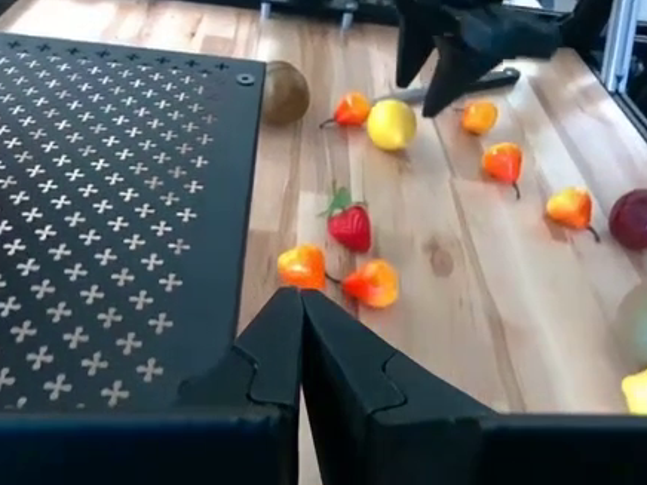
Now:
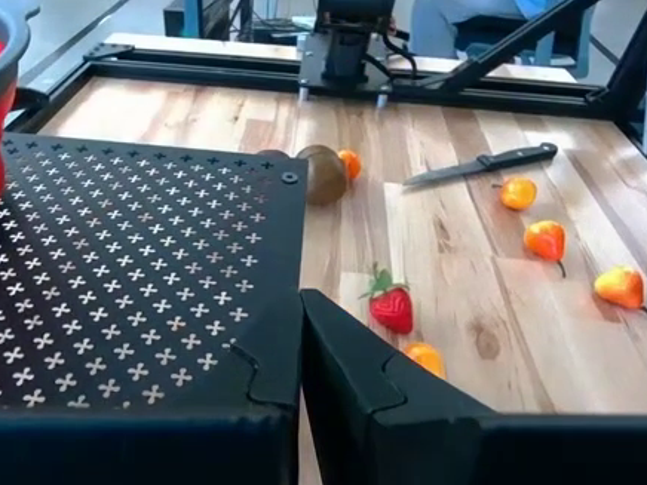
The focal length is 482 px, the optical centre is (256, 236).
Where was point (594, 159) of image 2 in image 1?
[554, 86]
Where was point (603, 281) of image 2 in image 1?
[554, 202]
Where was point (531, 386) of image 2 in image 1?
[482, 302]
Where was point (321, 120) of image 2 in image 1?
[283, 39]
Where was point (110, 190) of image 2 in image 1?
[47, 88]
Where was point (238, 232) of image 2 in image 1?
[188, 133]
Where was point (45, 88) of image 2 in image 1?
out of view
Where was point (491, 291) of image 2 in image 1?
[448, 212]
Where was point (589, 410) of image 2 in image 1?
[534, 321]
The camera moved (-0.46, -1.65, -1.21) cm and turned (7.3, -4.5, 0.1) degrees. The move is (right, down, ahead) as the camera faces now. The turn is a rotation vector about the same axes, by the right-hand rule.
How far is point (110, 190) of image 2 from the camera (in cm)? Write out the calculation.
Same point in image 1: (47, 88)
Lens distortion: small
With the camera's turn undone = (47, 88) rotated by (-7.3, 4.5, -0.1) degrees = (96, 157)
Disparity in y = 157 − 190 = -33 px
Pixels from centre = 157 − 236 = -79 px
Depth = (focal length × move down − pixels from centre × move ahead) ÷ disparity = (482 × (-1.65) − (-79) × (-1.21)) ÷ (-33) = (-795.3 − 95.59) ÷ (-33) = -890.89 ÷ (-33) = 27.0 cm
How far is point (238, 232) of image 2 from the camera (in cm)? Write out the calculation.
Same point in image 1: (188, 133)
Lens distortion: small
With the camera's turn undone = (188, 133) rotated by (-7.3, 4.5, -0.1) degrees = (227, 197)
Disparity in y = 197 − 232 = -35 px
Pixels from centre = 197 − 236 = -39 px
Depth = (focal length × move down − pixels from centre × move ahead) ÷ disparity = (482 × (-1.65) − (-39) × (-1.21)) ÷ (-35) = (-795.3 − 47.19) ÷ (-35) = -842.49 ÷ (-35) = 24.1 cm
